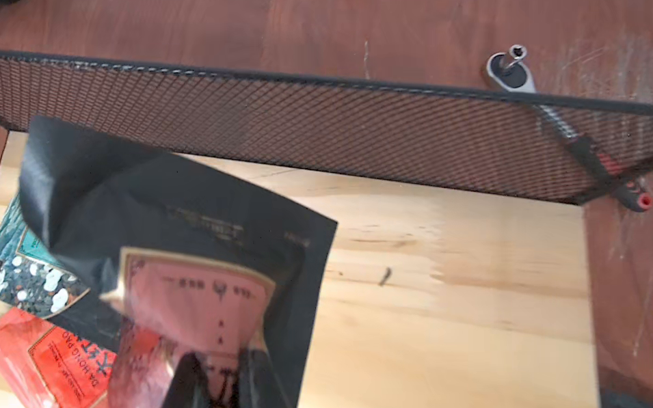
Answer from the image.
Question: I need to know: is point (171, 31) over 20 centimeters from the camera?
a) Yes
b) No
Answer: a)

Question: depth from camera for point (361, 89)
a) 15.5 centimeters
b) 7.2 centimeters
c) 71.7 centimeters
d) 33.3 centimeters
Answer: a)

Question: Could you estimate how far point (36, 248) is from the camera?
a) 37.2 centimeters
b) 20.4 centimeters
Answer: b)

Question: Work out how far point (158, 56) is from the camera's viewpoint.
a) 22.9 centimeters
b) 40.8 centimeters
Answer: b)

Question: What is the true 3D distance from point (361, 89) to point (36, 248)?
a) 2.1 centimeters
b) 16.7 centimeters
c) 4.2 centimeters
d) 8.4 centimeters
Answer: b)

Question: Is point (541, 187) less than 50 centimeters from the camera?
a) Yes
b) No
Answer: a)

